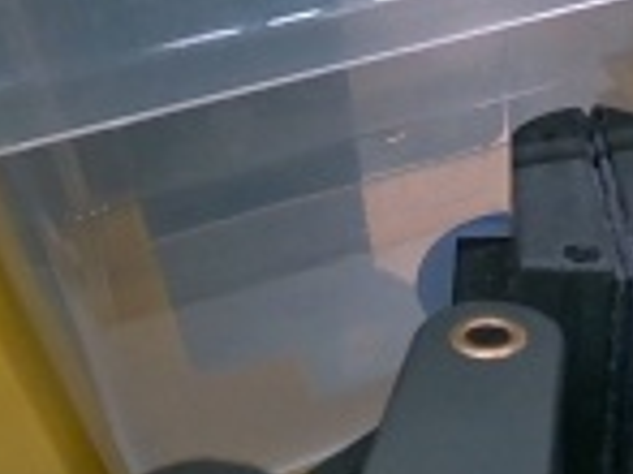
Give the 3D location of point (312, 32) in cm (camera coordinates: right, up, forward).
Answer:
(0.0, 1.8, 8.4)

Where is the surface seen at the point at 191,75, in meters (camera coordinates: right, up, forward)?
(-0.011, 0.014, 0.084)

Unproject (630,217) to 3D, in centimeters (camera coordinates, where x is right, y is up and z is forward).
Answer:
(3.0, 0.2, 8.6)

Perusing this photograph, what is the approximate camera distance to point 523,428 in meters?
0.064

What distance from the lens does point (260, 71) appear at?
0.085 m

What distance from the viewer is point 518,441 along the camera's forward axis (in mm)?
63

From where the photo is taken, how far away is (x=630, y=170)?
94 millimetres

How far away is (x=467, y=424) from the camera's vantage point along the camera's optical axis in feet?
0.213

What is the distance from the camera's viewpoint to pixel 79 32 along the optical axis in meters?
0.079

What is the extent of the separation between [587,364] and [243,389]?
0.049m

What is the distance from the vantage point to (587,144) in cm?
10.4

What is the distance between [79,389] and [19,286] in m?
0.015

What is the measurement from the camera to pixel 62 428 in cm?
11.0

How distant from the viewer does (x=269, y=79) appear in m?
0.086
